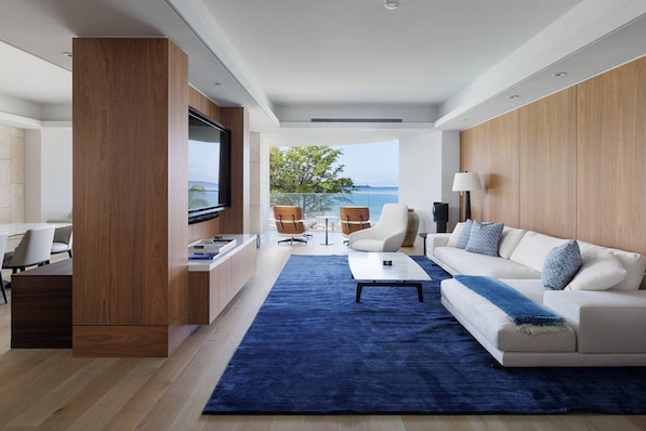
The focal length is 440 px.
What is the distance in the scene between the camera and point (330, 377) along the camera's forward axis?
8.95ft

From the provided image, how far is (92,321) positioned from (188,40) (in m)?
2.16

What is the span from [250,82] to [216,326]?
3.21 m

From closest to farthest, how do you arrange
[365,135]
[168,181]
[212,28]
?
[168,181], [212,28], [365,135]

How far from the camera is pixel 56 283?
10.8 feet

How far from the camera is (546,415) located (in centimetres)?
230

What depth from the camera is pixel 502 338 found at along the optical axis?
282 cm

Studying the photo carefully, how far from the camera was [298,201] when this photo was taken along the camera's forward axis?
36.5 ft

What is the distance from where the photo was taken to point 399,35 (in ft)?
14.3

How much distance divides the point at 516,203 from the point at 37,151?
327 inches

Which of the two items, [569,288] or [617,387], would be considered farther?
[569,288]

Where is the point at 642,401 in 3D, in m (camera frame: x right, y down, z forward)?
(1.76, 1.03, 2.42)

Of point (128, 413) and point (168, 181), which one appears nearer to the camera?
point (128, 413)

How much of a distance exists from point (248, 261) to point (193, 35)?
2.81m

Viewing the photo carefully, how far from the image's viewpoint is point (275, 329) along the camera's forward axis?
12.0 ft

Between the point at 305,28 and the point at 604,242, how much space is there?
3.45 meters

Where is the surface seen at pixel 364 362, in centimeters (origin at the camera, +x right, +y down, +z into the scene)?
(28, 100, 297)

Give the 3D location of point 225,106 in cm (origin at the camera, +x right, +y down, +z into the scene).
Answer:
(-132, -147, 591)

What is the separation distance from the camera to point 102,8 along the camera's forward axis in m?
2.65

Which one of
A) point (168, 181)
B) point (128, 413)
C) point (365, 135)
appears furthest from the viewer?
point (365, 135)

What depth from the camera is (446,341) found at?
339 centimetres

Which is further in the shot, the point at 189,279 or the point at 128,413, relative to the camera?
the point at 189,279

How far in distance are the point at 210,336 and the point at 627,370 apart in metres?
2.98
